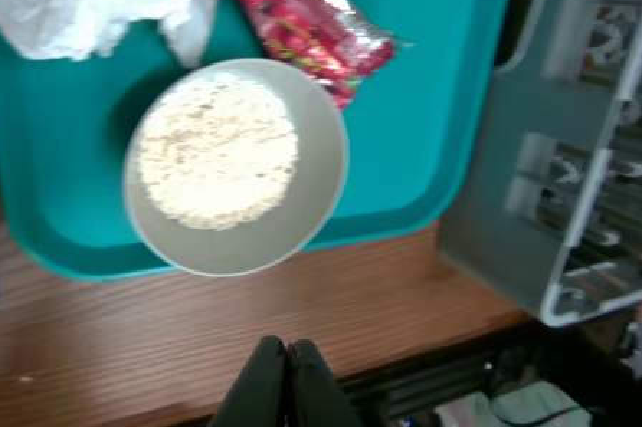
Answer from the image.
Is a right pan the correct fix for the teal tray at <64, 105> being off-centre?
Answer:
no
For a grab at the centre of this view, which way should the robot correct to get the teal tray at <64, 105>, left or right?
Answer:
left
